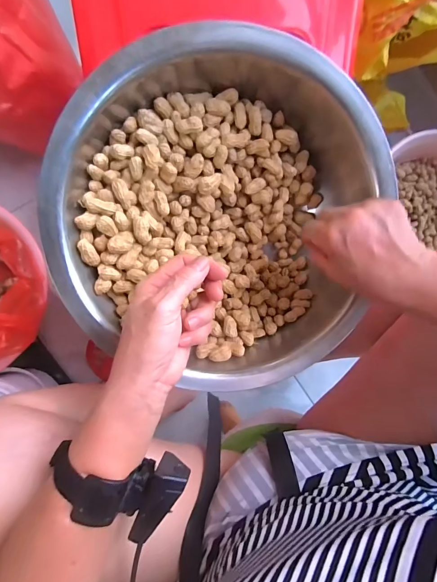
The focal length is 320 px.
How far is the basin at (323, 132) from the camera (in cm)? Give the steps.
Edges: (217, 21), (217, 391)
Real size ≈ 40.1 cm
Apparent size = 391 − 21 = 370 px
Depth = focal length × real size ÷ apparent size = 320 × 40.1 ÷ 370 = 34.7 cm
